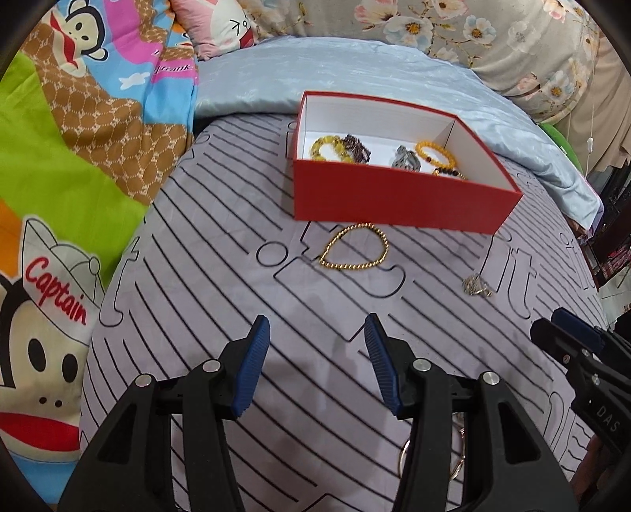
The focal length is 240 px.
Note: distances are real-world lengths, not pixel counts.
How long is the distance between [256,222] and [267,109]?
23.1cm

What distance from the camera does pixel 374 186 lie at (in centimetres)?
18.1

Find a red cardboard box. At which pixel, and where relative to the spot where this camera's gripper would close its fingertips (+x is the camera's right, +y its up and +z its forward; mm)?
(398, 197), offset (69, 83, 59)

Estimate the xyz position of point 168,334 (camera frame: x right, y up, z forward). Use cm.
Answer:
(-11.0, -5.9, 15.0)

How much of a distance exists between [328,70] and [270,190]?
40.0cm

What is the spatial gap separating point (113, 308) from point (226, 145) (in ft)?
0.79

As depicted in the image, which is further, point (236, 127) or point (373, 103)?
point (236, 127)

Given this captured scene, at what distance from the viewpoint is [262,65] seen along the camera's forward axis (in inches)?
17.22

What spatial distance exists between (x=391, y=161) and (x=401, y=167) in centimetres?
2.3

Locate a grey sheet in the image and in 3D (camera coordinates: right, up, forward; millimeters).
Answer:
(237, 299), at (-58, -33, 172)

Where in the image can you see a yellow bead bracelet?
(327,148)

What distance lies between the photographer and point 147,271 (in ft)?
0.58

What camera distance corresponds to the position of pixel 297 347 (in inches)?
6.16

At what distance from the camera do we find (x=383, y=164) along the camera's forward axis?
279 millimetres

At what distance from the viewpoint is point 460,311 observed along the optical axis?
0.18 meters

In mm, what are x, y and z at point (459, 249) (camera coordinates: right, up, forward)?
(142, 6, 210)

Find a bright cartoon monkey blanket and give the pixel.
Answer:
[59,166]

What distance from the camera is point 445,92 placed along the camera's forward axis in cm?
45.5

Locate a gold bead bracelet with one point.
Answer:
(355,248)

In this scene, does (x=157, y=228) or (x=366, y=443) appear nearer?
(x=366, y=443)

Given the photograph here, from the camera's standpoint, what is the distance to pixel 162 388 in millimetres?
65
